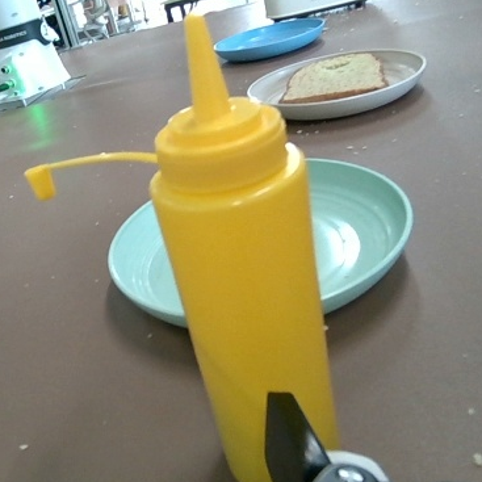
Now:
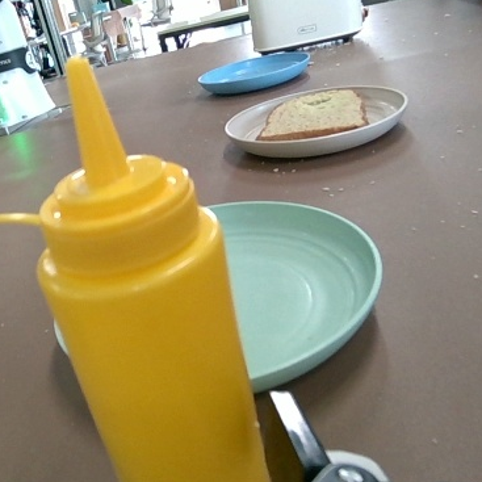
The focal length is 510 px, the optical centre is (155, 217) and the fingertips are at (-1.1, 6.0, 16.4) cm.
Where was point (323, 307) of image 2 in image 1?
[356, 250]
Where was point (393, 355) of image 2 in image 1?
[423, 288]
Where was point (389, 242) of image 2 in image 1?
[413, 193]
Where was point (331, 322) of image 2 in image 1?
[365, 261]
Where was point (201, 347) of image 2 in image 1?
[287, 257]
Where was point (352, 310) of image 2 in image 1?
[385, 251]
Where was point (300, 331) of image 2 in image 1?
[335, 271]
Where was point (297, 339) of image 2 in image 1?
[333, 277]
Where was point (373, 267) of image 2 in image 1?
[404, 213]
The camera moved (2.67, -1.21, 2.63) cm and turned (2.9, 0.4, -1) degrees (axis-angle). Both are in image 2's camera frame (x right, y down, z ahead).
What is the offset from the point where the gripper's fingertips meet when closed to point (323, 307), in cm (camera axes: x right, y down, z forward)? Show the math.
Match in image 1: (356, 250)
Lens distortion: small
With the camera's turn undone = (356, 250) rotated by (-2.9, -0.4, 1) degrees = (352, 279)
Disparity in x = 352 − 323 = 29 px
Pixels from centre = 352 − 155 = 197 px
Depth = (focal length × move right − pixels from centre × move ahead) ÷ disparity = (510 × 2.67 − 197 × 2.63) ÷ 29 = (1361.7 − 518.11) ÷ 29 = 843.59 ÷ 29 = 29.1 cm
Right of the camera = (x − centre x) × depth ÷ focal length = (323 − 155) × 29.1 ÷ 510 = 9.6 cm
Down from the camera = (y − centre y) × depth ÷ focal length = (307 − 217) × 29.1 ÷ 510 = 5.1 cm
Offset = (right, down, depth) − fingertips = (9.6, 5.1, 29.1) − (-1.1, 6.0, 16.4) = (10.7, -0.9, 12.7) cm
Between the fingers? no
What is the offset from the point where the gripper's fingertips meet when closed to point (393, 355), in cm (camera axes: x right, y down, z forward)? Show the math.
Match in image 1: (423, 288)
Lens distortion: small
With the camera's turn undone = (423, 288) rotated by (-2.9, -0.4, 1) degrees = (419, 319)
Disparity in y = 319 − 355 = -36 px
Pixels from centre = 319 − 217 = 102 px
Depth = (focal length × move down − pixels from centre × move ahead) ÷ disparity = (510 × (-1.21) − 102 × 2.63) ÷ (-36) = (-617.1 − 268.26) ÷ (-36) = -885.36 ÷ (-36) = 24.6 cm
Right of the camera = (x − centre x) × depth ÷ focal length = (393 − 155) × 24.6 ÷ 510 = 11.5 cm
Down from the camera = (y − centre y) × depth ÷ focal length = (355 − 217) × 24.6 ÷ 510 = 6.7 cm
Offset = (right, down, depth) − fingertips = (11.5, 6.7, 24.6) − (-1.1, 6.0, 16.4) = (12.6, 0.7, 8.2) cm
Between the fingers? no
